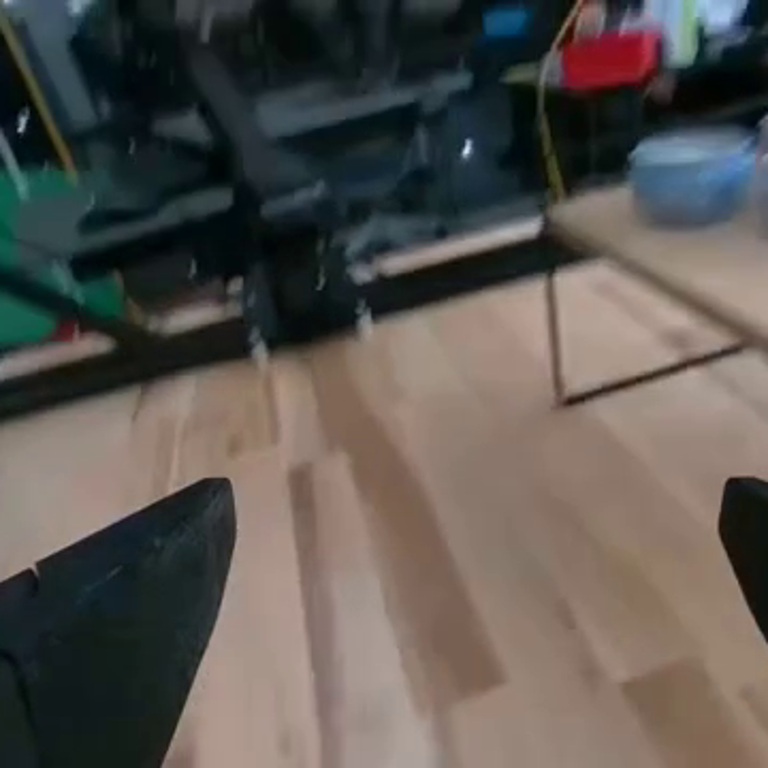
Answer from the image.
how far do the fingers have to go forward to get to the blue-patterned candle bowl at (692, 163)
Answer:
Looks like 0.273m.
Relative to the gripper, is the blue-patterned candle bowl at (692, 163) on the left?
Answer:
no
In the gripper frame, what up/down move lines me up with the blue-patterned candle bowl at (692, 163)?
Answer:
Move 0.038m up.
